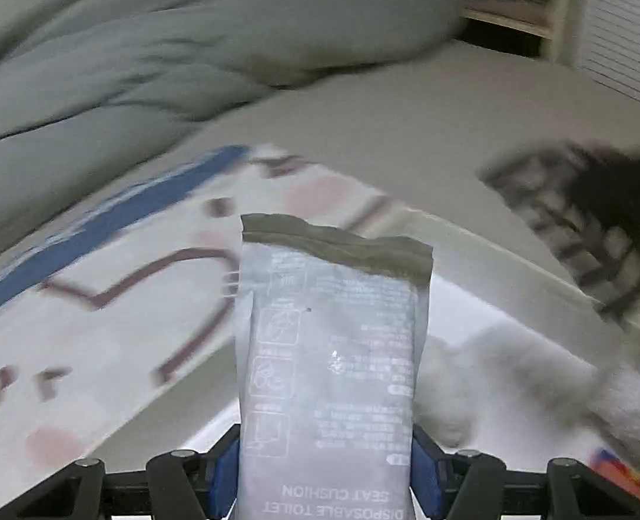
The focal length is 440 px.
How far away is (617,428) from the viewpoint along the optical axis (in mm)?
211

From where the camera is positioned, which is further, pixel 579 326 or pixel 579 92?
pixel 579 92

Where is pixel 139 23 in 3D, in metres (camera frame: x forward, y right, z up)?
(0.594, -0.284, 0.393)

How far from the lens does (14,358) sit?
0.270 meters

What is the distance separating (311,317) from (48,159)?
0.482m

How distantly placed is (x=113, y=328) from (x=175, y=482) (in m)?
0.256

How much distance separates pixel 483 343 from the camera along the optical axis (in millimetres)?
294

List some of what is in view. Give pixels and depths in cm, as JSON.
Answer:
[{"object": "silver packet", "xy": [330, 374], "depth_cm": 13.2}, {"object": "clip", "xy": [580, 221], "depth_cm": 14.7}, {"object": "white tray", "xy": [498, 280], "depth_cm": 31.2}]

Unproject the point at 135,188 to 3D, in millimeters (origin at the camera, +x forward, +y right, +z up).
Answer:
(478, -214, 89)

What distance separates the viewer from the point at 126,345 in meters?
0.297

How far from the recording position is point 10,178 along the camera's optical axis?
428 millimetres

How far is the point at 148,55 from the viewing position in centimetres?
55.0

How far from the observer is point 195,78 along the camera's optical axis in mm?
598

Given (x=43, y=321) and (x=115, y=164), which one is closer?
(x=43, y=321)

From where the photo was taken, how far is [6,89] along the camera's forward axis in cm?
46.0

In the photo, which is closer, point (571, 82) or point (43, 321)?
point (43, 321)

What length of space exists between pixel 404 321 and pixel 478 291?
20.7 cm

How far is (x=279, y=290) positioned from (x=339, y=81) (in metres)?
0.730
